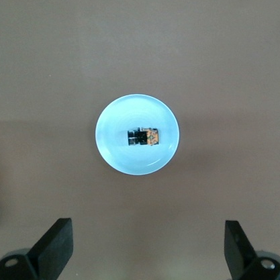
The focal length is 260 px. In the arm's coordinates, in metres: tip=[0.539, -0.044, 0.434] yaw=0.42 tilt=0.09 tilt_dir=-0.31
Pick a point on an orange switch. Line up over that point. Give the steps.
Orange switch: pixel (144, 136)
Where the gripper would land: (148, 124)
Gap right in the picture ≈ -0.008 m
Gap up in the picture ≈ -0.024 m
Picture right, in the arm's axes = (cos(yaw), sin(yaw)) = (cos(0.42), sin(0.42)) = (0.913, 0.408)
Picture up, in the arm's axes = (-sin(yaw), cos(yaw)) = (-0.408, 0.913)
Move = gap right · picture right + gap up · picture up = -0.008 · (0.913, 0.408) + (-0.024) · (-0.408, 0.913) = (0.002, -0.025) m
New position = tip + move = (0.539, -0.044) + (0.002, -0.025) = (0.541, -0.069) m
Length of the move = √(0.002² + (-0.025)²) = 0.025 m
Lined up before moving (within 0.02 m)? 0.025 ≥ 0.02, so no
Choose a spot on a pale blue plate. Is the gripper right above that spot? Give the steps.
Pale blue plate: pixel (113, 153)
Where the gripper would land: (148, 124)
Gap right in the picture ≈ -0.080 m
Gap up in the picture ≈ -0.065 m
Picture right, in the arm's axes = (cos(yaw), sin(yaw)) = (cos(0.42), sin(0.42)) = (0.913, 0.408)
Picture up, in the arm's axes = (-sin(yaw), cos(yaw)) = (-0.408, 0.913)
Move = gap right · picture right + gap up · picture up = -0.080 · (0.913, 0.408) + (-0.065) · (-0.408, 0.913) = (-0.047, -0.092) m
New position = tip + move = (0.539, -0.044) + (-0.047, -0.092) = (0.492, -0.136) m
Length of the move = √((-0.047)² + (-0.092)²) = 0.103 m
Lined up (within 0.02 m)? 0.103 ≥ 0.02, so no
